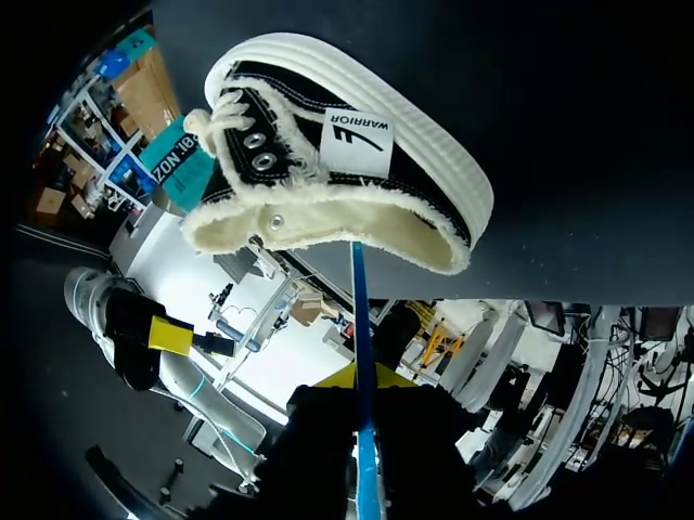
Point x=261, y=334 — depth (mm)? It's about 1606 millimeters away.
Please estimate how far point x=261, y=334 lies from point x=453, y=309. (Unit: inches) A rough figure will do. It's about 76 inches.
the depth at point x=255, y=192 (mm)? 80 millimeters, roughly.
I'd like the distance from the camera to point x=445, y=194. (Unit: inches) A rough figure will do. Around 4 inches.
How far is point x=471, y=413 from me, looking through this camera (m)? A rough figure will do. That's 1.25 meters.
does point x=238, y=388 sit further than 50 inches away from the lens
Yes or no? yes
